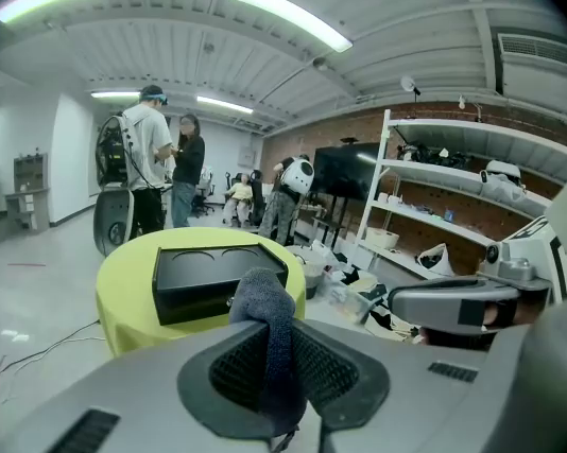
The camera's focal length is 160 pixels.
Find any cloth. Give the pixel, then the depth in inches.
(271, 324), 4 inches
Point to any box, then give the depth in inches.
(206, 281), 9 inches
Point (221, 243) is how far from point (243, 99)? Measure in inches. No need to be exact.
about 166 inches
Range to point (288, 202)? Measure in inches. No need to be exact.
about 81 inches
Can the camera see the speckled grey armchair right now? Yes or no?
no
